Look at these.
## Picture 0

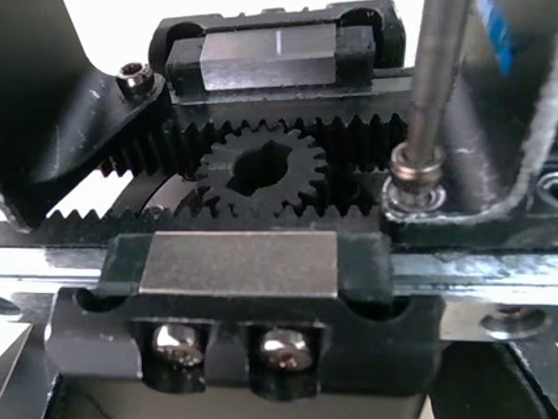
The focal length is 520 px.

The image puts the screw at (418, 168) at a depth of 6.0 cm.
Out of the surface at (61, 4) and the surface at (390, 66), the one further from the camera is the surface at (390, 66).
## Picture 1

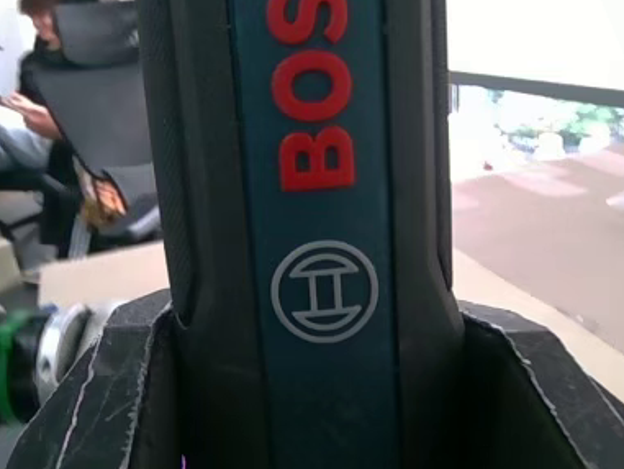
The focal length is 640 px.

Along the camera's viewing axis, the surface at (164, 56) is 6.6 cm out.
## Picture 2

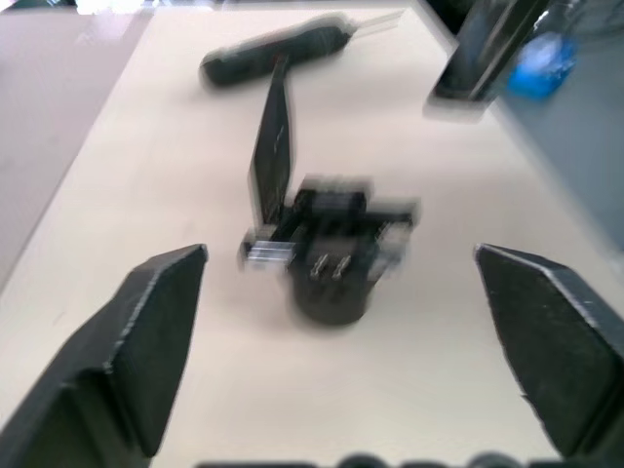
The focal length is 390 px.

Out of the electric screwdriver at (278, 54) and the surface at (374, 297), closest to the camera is the surface at (374, 297).
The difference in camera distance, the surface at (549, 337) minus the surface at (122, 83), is -34.2 cm.
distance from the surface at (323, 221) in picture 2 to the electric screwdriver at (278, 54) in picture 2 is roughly 29.0 cm
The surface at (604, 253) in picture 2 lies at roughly 24.1 cm from the camera.
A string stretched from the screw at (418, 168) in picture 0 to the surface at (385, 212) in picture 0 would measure 0.6 cm.
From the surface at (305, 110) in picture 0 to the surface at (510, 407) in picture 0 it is 5.0 cm.
